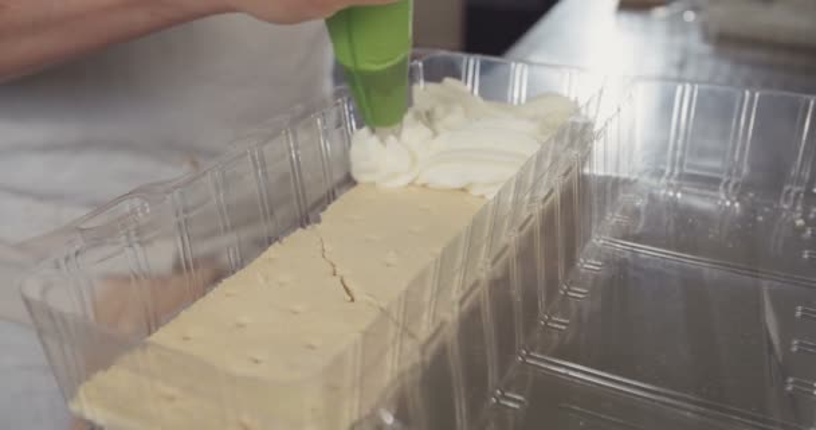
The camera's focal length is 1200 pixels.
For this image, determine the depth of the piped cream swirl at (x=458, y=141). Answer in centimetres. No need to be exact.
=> 63 centimetres.
